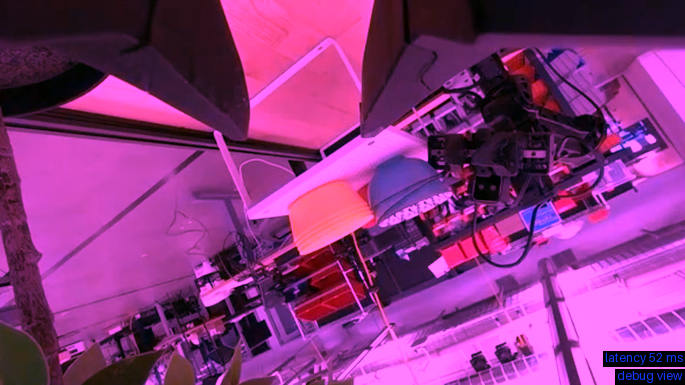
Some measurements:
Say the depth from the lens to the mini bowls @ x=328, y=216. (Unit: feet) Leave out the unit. 1.6
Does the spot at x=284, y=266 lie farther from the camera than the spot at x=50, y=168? Yes.
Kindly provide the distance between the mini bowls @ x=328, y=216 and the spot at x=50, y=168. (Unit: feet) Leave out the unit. 6.5
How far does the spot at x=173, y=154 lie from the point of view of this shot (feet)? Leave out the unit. 7.5
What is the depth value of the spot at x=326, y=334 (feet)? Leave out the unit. 15.6
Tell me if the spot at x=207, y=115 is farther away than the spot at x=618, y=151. No.
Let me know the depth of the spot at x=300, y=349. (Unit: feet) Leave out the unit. 15.5
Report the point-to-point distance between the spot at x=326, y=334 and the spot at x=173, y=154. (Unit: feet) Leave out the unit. 10.8
